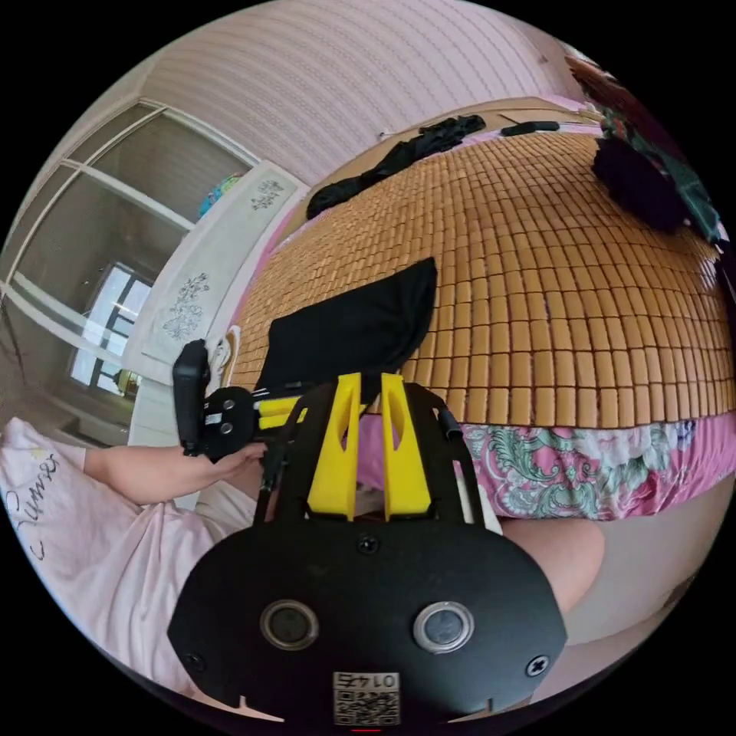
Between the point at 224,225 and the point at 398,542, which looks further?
the point at 224,225

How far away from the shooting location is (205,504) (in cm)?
31.0

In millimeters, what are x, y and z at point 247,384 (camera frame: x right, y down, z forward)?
(-367, 24, 581)

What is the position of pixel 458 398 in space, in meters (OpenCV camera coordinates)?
(0.096, 0.024, 0.221)

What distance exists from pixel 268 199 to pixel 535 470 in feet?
6.21

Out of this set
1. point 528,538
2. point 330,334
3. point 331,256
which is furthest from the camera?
point 331,256

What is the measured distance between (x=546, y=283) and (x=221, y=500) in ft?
2.09

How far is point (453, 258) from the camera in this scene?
28.7 centimetres

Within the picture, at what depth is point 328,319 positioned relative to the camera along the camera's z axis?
405 mm

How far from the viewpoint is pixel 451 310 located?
0.26 meters

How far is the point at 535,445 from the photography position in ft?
0.53

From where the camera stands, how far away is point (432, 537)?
4.4 centimetres

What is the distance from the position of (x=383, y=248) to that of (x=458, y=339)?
0.970ft

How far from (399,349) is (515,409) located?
0.513ft

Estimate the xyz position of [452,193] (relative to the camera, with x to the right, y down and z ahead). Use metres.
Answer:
(0.176, -0.388, 0.338)

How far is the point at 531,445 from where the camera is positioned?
163mm

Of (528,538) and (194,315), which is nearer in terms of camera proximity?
(528,538)

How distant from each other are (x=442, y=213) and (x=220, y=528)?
2.348 feet

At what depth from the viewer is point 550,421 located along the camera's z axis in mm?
155

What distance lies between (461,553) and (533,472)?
0.18 meters

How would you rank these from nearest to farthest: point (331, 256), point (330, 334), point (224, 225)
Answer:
point (330, 334)
point (331, 256)
point (224, 225)

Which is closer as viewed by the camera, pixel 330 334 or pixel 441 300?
pixel 441 300

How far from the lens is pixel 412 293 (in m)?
0.29
